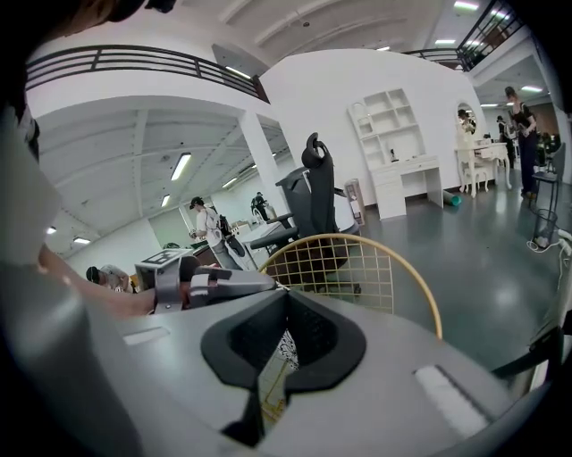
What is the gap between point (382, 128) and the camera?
5.104 feet

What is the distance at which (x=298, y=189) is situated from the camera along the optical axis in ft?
4.617

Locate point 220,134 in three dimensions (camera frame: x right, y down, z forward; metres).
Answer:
(-1.446, -1.937, 2.367)

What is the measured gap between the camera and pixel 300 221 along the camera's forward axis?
4.908ft

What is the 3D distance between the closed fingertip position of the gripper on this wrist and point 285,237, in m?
0.472

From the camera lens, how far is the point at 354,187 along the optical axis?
67.68 inches

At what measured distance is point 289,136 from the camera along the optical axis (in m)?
2.441

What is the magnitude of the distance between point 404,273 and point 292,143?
2.743m

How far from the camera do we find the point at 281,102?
2181mm

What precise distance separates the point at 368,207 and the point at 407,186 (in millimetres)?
781

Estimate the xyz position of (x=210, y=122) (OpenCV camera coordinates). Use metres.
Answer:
(-1.382, -1.824, 1.852)

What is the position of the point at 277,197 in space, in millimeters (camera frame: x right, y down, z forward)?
(-168, -426, 2031)

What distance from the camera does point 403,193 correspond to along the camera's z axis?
58.02 inches

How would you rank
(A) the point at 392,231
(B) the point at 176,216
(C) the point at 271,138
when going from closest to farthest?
1. (A) the point at 392,231
2. (C) the point at 271,138
3. (B) the point at 176,216

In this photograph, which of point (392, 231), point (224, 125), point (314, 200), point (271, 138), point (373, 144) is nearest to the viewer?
point (314, 200)

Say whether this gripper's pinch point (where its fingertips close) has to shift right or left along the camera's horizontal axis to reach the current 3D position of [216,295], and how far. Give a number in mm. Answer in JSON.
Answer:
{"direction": "left", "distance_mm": 70}

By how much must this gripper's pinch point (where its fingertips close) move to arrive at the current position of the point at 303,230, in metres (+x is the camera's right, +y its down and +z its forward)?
(0.176, 0.006, 1.412)

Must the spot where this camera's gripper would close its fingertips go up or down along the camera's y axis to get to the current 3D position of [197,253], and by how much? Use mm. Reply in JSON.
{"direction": "down", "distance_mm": 549}

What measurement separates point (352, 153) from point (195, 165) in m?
3.858

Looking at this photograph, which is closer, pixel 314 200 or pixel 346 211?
pixel 314 200

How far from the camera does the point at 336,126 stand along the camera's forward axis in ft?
6.379

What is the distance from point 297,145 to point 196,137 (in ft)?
6.547

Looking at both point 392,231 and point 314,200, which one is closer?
point 314,200

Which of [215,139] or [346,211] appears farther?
[215,139]

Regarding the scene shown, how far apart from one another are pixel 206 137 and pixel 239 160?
2085 millimetres

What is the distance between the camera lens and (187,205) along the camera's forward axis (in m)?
4.834

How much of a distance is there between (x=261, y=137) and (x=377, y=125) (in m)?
1.837
